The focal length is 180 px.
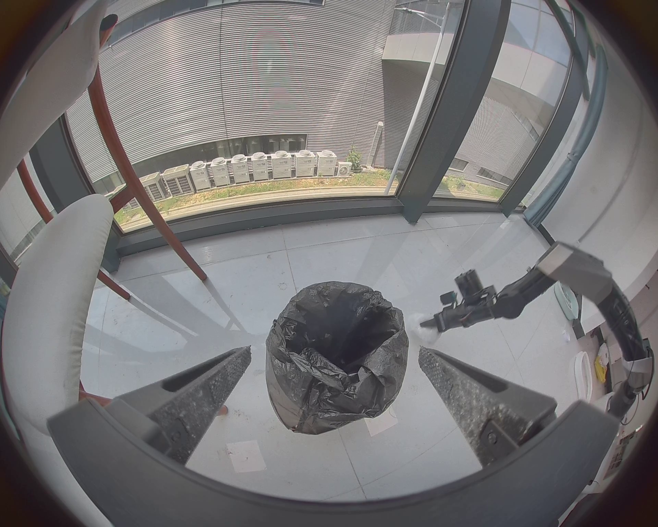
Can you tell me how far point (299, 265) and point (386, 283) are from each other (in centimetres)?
32.9

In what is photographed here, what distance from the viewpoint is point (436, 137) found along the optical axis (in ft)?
1.985

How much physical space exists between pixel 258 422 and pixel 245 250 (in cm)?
55.6

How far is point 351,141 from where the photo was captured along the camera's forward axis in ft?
1.953

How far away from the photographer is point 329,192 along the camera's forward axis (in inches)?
29.56

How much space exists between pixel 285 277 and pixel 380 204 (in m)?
0.579

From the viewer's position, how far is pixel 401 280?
66.1 cm

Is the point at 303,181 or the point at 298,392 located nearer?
the point at 298,392

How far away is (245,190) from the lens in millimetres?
619

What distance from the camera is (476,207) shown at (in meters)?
1.099

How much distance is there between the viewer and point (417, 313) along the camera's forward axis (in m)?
0.586

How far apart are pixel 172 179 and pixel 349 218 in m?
0.749

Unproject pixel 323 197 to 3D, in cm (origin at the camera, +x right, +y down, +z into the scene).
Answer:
(-2.3, -29.2, 76.4)

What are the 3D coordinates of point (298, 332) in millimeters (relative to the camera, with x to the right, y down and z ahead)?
(-53, 122, 301)

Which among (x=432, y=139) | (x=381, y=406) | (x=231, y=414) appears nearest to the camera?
(x=381, y=406)

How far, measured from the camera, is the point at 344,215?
2.634 ft

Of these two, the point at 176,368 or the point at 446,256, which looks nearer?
the point at 176,368

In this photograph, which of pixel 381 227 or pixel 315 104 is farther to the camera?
pixel 381 227

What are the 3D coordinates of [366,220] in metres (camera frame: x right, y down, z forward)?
(0.185, -0.210, 0.839)

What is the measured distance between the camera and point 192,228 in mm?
596

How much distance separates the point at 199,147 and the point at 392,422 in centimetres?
101.1

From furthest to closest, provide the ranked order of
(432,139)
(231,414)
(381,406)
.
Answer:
(432,139) → (231,414) → (381,406)

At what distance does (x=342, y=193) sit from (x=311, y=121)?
343 millimetres
